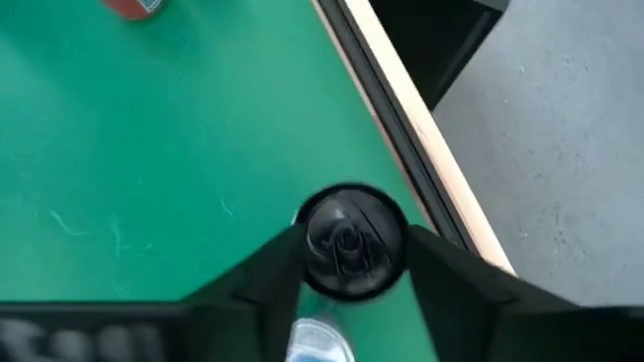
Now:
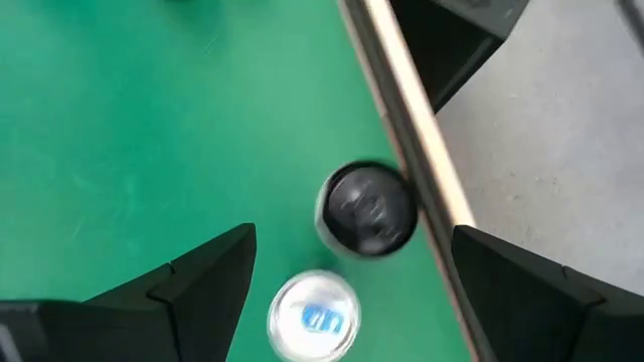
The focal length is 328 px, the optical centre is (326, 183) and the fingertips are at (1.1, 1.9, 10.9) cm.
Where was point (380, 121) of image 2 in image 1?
[373, 120]
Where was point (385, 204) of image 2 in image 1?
[369, 227]
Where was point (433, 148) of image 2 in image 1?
[431, 145]
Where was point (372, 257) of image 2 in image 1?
[362, 299]
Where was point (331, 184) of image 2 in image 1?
[303, 218]
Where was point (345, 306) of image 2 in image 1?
[337, 354]
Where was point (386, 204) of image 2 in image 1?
[370, 227]
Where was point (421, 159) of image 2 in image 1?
[419, 158]
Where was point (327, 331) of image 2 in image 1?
out of view
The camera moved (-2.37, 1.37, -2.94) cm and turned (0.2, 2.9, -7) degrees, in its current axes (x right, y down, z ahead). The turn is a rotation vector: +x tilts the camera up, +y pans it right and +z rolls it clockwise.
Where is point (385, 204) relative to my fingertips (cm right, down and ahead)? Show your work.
Same point in image 1: (369, 227)
Lens distortion: small
Without the rotation = (369, 227) rotated by (-0.2, -2.9, 7) degrees = (347, 232)
Parallax in x = 347 - 385 = -38 px
Pixels from centre = 347 - 326 = 21 px
Depth = (focal length · move right - pixels from centre · move ahead) / parallax = (328 · (-2.37) - 21 · (-2.94)) / (-38) = (-777.36 - (-61.74)) / (-38) = -715.62 / (-38) = 18.8 cm
Right of the camera = (x - centre x) · depth / focal length = (385 - 326) · 18.8 / 328 = 3.4 cm
Down from the camera = (y - centre y) · depth / focal length = (204 - 183) · 18.8 / 328 = 1.2 cm
From the fingertips = (right, down, depth) - fingertips = (3.4, 1.2, 18.8) - (1.1, 1.9, 10.9) = (2.3, -0.7, 7.9) cm
Between the fingers? no
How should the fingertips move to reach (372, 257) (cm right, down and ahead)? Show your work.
Same point in image 1: (362, 299)
Lens distortion: small
Without the rotation = (362, 299) rotated by (-0.2, -2.9, 7) degrees = (331, 302)
Parallax in y = 302 - 257 = 45 px
Pixels from centre = 302 - 183 = 119 px
Depth = (focal length · move down - pixels from centre · move ahead) / parallax = (328 · 1.37 - 119 · (-2.94)) / 45 = (449.36 - (-349.86)) / 45 = 799.22 / 45 = 17.8 cm
Right of the camera = (x - centre x) · depth / focal length = (372 - 326) · 17.8 / 328 = 2.5 cm
Down from the camera = (y - centre y) · depth / focal length = (257 - 183) · 17.8 / 328 = 4.0 cm
From the fingertips = (right, down, depth) - fingertips = (2.5, 4.0, 17.8) - (1.1, 1.9, 10.9) = (1.4, 2.1, 6.9) cm
Between the fingers? no
